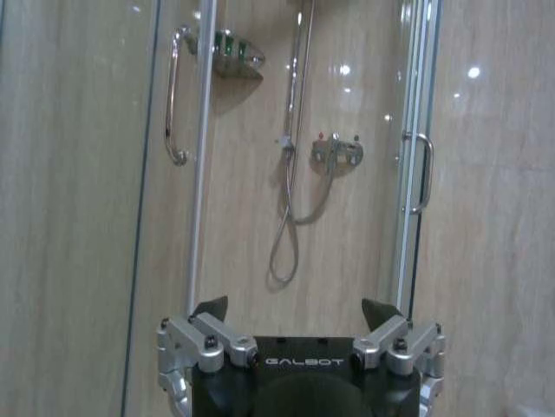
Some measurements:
Question: Camera distance of the shower hose located at x=290, y=218, in cm?
Answer: around 121.0 cm

Question: What's the range from the camera to pixel x=456, y=179, in cm?
Answer: around 106.2 cm

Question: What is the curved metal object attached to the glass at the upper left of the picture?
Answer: A door handle

Question: Is pixel x=460, y=162 more in the foreground than pixel x=213, y=125?
Answer: yes

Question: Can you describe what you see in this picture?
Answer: Beyond your black and silver gripper is a shower with open glass doors, metal handles, a wall-mounted tap, a hanging hose and a corner shelf against beige walls.

Question: Tell me the distance between the shower hose located at x=290, y=218 and pixel x=213, y=125. (Unit: cm)
Answer: around 49.6 cm

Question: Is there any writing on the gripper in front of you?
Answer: Yes, it says GALBOT.

